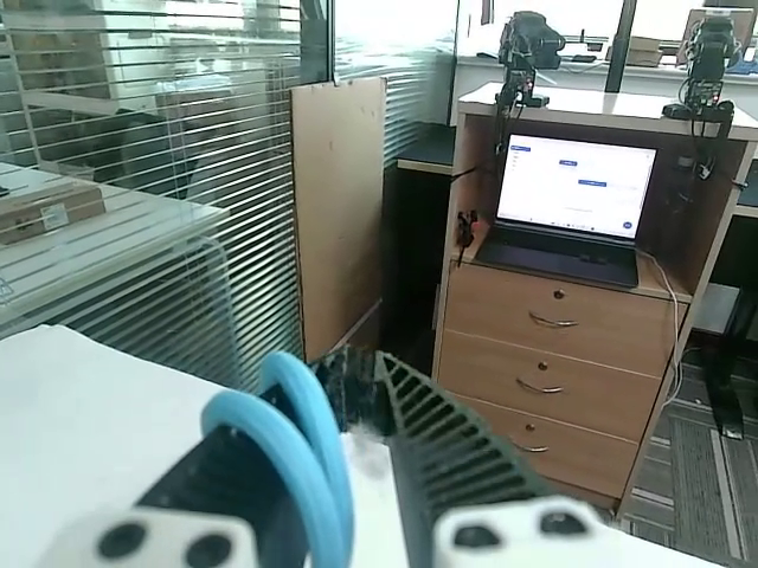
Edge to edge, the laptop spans 0.32 m.
